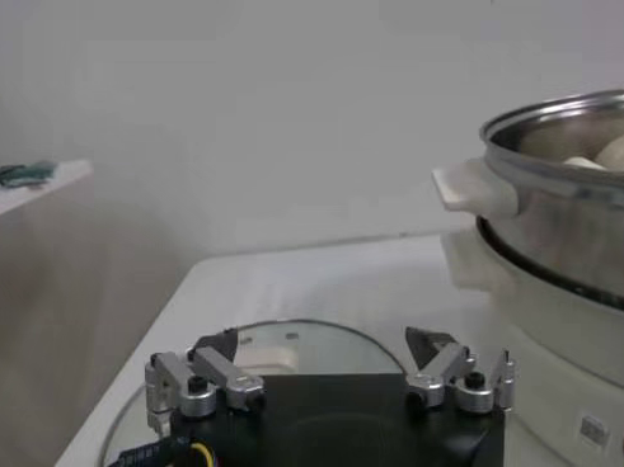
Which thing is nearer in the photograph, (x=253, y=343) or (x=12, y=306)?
(x=253, y=343)

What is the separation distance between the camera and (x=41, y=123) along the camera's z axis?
0.657 metres

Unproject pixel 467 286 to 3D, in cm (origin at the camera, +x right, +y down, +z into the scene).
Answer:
(11.3, 3.9, 30.7)

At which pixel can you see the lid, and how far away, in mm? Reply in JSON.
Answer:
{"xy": [285, 340], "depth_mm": 471}

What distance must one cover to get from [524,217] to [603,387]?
0.364 feet

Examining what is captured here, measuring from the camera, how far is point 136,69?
2.017ft

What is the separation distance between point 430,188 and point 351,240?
151mm

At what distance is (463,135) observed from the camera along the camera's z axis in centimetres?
62.5

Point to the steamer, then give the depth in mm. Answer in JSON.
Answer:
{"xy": [603, 203], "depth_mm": 212}

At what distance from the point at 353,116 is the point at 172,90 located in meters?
0.276

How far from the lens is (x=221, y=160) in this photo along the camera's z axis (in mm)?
663

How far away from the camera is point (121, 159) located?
2.203 ft

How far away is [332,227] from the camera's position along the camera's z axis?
27.49 inches

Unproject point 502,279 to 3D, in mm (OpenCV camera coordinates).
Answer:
(132, 32, 291)

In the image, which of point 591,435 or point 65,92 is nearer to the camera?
point 591,435

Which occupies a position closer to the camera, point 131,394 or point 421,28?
point 131,394

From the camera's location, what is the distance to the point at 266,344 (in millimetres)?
468

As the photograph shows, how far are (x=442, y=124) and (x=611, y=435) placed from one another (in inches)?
18.22

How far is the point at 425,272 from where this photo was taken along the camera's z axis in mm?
580
